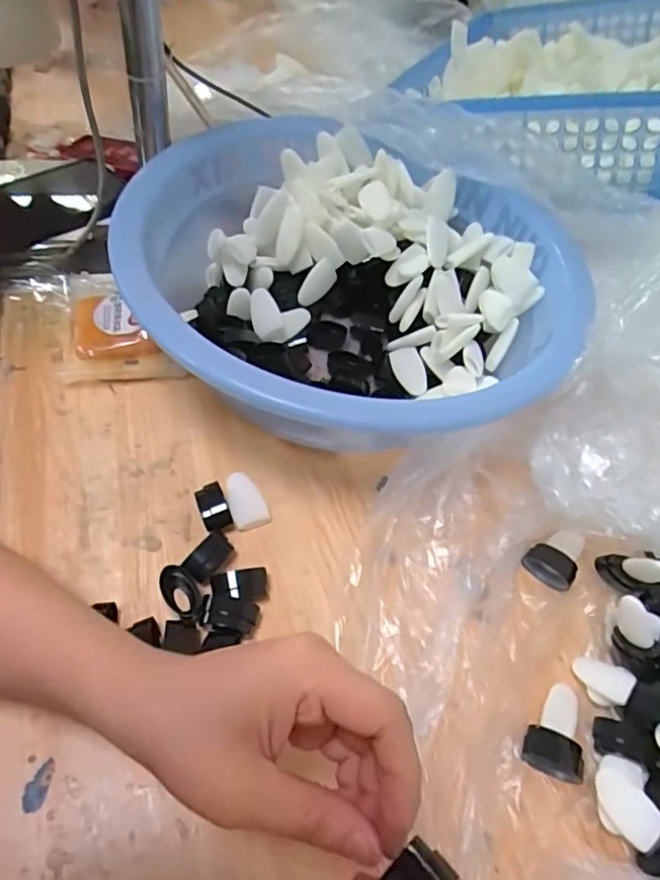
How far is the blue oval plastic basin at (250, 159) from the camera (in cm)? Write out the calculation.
Opposite edges: (115, 205), (565, 377)
Actual size ≈ 38.3 cm
Apparent size = √((565 - 115)² + (377 - 205)²) = 482 px
Focal length ≈ 570 px
Depth = focal length × actual size / apparent size = 570 × 38.3 / 482 = 45.3 cm
